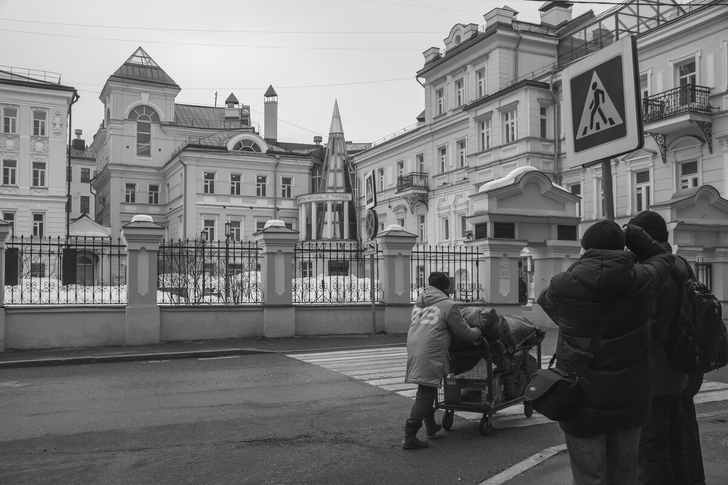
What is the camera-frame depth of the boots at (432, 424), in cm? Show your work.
Edge pixels: (426, 417), (437, 437)
Actual size parallel to the image plane: about 21.9 cm
Size in the image = sqrt((437 - 426)^2 + (437 - 417)^2) = 23 px
Focal length: about 670 px
Distance from the camera = focal length * actual size / size in the image = 670 * 21.9 / 23 = 638.0 cm
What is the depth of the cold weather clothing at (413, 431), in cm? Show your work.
Edge pixels: (410, 419), (410, 449)
Actual size parallel to the image plane: about 27.7 cm
Size in the image = 449 - 419 = 30 px
Distance from the camera = focal length * actual size / size in the image = 670 * 27.7 / 30 = 618.6 cm
